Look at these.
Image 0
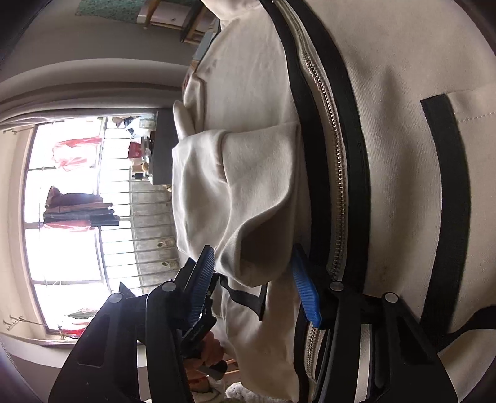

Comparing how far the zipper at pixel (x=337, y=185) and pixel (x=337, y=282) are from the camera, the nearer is pixel (x=337, y=282).
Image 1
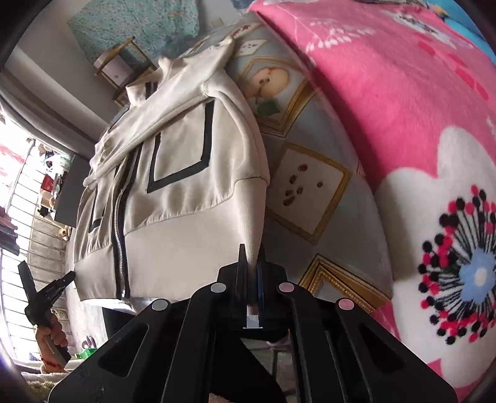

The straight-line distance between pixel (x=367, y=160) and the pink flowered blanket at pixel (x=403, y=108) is 0.065 m.
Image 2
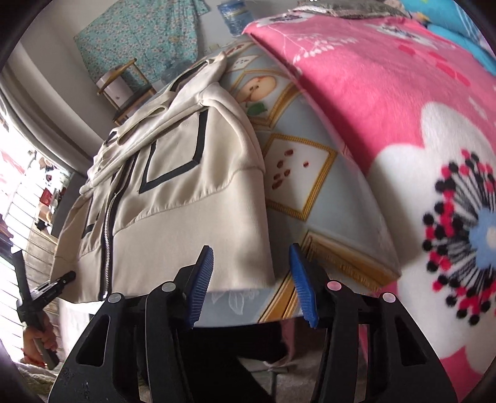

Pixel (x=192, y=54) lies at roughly 1.391 m from the camera.
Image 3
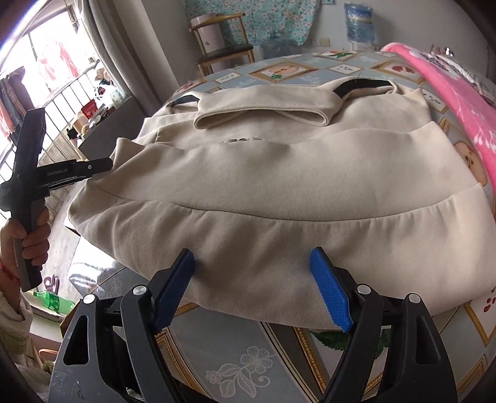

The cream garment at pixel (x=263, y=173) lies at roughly 0.148 m from the camera.
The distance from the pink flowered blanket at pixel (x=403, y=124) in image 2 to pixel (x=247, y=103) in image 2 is 0.192 m.
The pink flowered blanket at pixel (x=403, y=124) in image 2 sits 0.121 m from the camera.
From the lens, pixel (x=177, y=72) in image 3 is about 1.260 m away.
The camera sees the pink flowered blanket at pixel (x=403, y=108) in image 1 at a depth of 0.116 m.
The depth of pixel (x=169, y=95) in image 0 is 1.181 m.
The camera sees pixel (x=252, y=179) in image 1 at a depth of 0.136 m.
